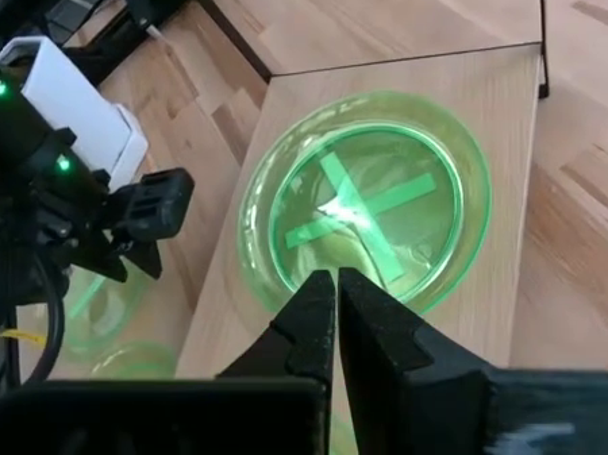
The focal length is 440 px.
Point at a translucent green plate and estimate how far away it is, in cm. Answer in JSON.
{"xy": [369, 193], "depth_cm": 27.4}
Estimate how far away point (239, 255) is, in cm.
29.3
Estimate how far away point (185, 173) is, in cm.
32.3
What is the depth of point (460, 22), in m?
0.348
